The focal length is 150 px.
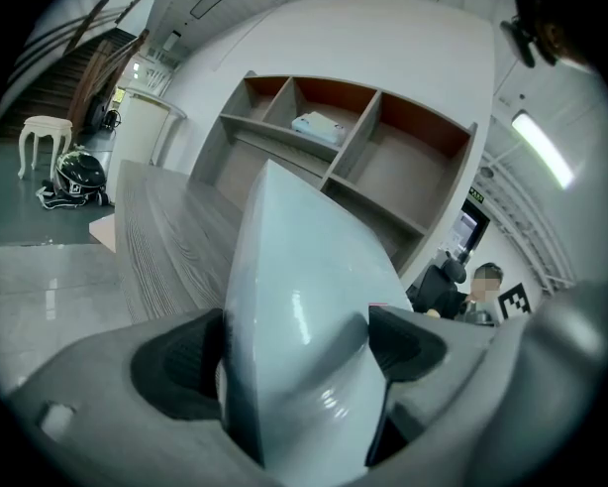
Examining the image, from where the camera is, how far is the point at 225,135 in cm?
57.1

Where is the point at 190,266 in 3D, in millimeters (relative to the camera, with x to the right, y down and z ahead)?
(-203, 42, 228)

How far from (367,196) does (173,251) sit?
40.5cm

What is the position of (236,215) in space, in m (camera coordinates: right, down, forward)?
(-0.260, -0.106, 0.536)

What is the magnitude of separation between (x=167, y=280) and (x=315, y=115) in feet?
1.715

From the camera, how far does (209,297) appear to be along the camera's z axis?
20.5cm

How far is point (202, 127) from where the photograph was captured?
77.3 centimetres

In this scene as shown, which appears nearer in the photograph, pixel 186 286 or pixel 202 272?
pixel 186 286

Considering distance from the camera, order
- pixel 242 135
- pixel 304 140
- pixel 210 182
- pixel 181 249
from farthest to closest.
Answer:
pixel 210 182
pixel 242 135
pixel 304 140
pixel 181 249

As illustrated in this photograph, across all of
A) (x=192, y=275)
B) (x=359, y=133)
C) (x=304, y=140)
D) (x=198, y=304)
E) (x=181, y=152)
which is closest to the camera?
(x=198, y=304)

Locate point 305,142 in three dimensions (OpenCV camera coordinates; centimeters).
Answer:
(0.5, -28.3, 37.0)

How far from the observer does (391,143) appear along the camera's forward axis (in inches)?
14.56

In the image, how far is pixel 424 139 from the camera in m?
0.316

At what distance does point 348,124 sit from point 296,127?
204 millimetres

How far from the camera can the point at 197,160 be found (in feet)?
1.807

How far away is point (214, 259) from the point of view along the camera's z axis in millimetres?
282

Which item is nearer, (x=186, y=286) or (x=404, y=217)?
(x=186, y=286)

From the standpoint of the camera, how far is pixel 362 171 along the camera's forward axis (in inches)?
16.26

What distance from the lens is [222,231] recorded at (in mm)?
387

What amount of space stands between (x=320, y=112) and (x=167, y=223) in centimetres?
60.8

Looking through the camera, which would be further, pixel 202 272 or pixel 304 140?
pixel 304 140

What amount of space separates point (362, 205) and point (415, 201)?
0.505 ft

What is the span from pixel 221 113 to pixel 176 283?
731 mm
